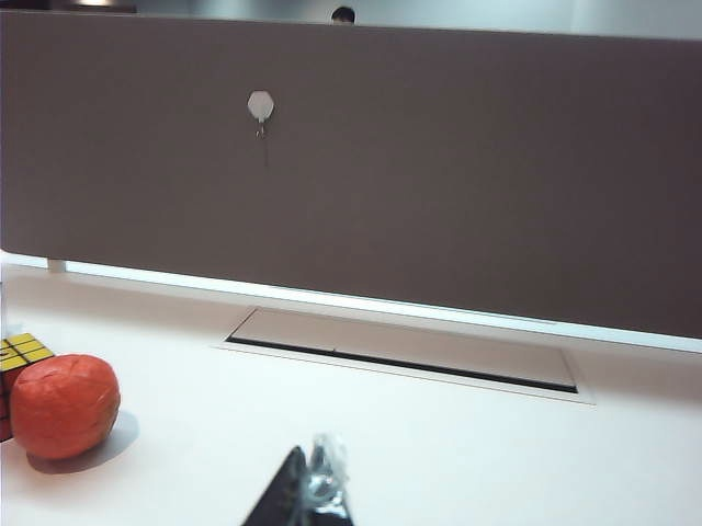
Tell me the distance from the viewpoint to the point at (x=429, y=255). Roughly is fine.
approx. 61 cm

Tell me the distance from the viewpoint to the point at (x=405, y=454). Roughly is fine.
approx. 39 cm

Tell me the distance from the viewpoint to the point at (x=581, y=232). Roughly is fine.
approx. 57 cm

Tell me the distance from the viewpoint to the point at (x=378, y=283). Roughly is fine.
approx. 63 cm

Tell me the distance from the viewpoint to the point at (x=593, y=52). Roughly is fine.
approx. 51 cm

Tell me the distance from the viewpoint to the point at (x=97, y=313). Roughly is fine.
approx. 60 cm

